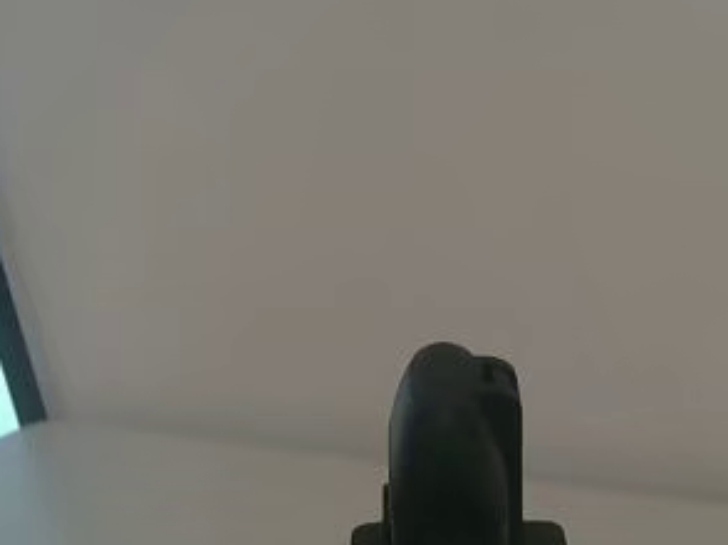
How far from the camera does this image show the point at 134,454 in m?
0.672

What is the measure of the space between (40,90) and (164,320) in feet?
0.575

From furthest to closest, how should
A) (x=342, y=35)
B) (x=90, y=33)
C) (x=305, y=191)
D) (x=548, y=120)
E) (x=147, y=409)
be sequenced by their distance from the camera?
1. (x=147, y=409)
2. (x=90, y=33)
3. (x=305, y=191)
4. (x=342, y=35)
5. (x=548, y=120)

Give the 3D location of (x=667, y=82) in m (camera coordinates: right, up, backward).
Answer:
(0.136, 0.085, -0.438)

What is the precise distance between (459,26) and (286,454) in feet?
0.951

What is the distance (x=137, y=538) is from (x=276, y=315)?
0.519 feet

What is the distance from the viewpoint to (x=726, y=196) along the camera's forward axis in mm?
437

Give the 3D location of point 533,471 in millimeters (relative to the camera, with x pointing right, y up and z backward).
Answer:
(95, -112, -538)

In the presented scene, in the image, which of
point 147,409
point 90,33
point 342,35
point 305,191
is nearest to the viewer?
point 342,35

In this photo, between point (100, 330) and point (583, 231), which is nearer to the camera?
point (583, 231)

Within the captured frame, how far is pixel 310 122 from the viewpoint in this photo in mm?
558

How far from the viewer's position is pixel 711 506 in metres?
0.461

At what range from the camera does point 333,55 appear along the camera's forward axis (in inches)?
21.15

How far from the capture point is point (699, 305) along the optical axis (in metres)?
0.458

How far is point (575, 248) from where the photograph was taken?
48.7 centimetres

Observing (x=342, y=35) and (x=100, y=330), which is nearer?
(x=342, y=35)

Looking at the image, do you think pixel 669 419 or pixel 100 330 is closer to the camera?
pixel 669 419

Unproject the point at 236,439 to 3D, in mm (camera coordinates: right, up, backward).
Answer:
(-87, -115, -669)

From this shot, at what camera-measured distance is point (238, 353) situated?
0.645 metres

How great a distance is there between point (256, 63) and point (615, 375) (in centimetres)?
26.5

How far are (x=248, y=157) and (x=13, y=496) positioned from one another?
27.4 centimetres

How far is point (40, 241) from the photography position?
731 mm

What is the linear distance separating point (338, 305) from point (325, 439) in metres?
0.094
